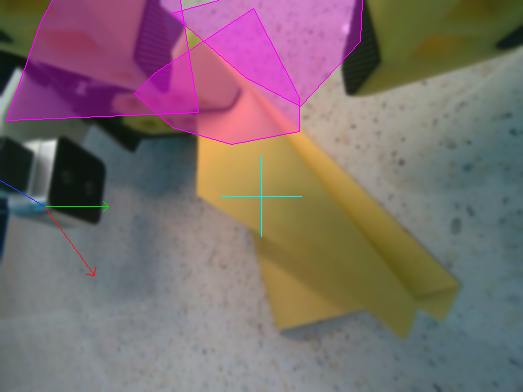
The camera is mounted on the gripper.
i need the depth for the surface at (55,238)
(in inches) 15.3 inches
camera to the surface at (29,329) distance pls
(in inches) 16.7 inches
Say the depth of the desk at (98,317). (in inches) 11.1 inches
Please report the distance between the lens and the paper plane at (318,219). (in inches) 5.0 inches
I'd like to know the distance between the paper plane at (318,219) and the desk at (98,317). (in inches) 9.9 inches
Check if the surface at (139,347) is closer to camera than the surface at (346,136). No
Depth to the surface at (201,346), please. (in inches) 7.3 inches
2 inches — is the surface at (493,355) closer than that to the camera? No
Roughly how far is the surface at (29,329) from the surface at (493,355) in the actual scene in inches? 20.5 inches
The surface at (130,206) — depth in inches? 10.4 inches
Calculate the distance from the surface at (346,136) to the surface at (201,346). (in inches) 5.6 inches
